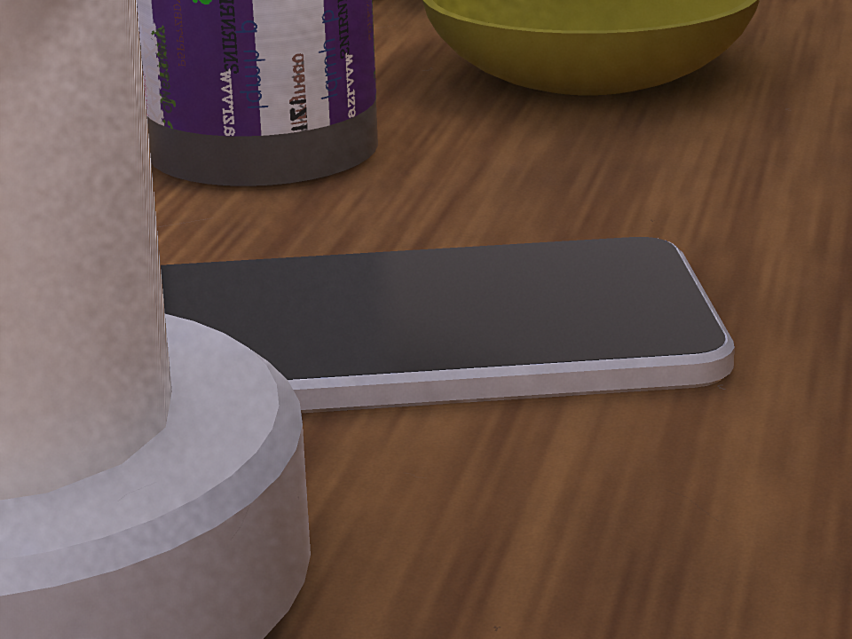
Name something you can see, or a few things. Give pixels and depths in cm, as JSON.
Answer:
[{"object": "phone", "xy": [465, 321], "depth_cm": 44.5}]

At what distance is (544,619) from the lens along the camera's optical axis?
0.344m

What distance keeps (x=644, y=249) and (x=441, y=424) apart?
9.4 cm

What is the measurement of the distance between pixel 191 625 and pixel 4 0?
0.344ft

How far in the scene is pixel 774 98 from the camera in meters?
0.621

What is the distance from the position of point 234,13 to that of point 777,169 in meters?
0.162

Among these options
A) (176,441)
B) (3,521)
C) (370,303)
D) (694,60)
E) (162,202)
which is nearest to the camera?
(3,521)

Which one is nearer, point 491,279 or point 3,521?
point 3,521

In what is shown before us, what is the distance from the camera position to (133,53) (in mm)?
317

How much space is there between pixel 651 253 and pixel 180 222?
0.136 m

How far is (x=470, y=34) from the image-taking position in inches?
23.96

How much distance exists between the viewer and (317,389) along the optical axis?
418 mm

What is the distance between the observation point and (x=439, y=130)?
60.1 cm

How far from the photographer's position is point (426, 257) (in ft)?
1.580

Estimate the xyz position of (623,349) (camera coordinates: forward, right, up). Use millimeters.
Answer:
(428, 44, -7)

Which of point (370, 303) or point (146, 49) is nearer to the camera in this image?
point (370, 303)

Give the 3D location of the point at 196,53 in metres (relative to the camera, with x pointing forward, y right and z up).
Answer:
(0.541, -0.064, 0.075)

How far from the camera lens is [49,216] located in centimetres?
30.4
